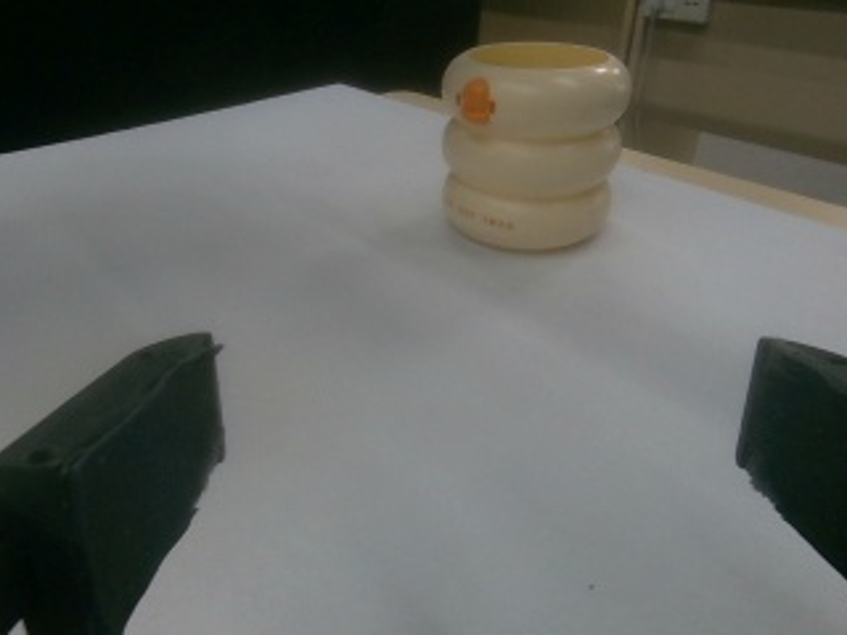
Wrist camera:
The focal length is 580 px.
From the lens, the holder @ <535, 128> is about 28.9 cm away.
The true width of the holder @ <535, 128> is 9.7 cm.
